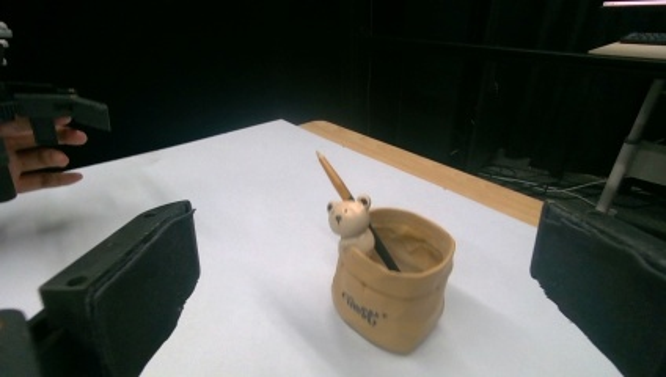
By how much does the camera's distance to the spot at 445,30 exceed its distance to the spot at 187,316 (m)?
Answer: The spot at 445,30 is farther by 1.124 metres.
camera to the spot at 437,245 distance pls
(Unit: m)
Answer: Close to 0.248 metres.
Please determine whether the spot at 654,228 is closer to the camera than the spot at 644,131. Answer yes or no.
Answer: No.
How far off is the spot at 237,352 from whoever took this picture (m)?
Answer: I'd say 0.247 metres.
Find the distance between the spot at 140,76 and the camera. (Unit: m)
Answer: Estimated at 0.984 metres.
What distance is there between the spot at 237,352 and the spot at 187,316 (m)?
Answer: Roughly 0.059 metres in a straight line.
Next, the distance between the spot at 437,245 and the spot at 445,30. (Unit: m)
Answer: About 1.397 metres.
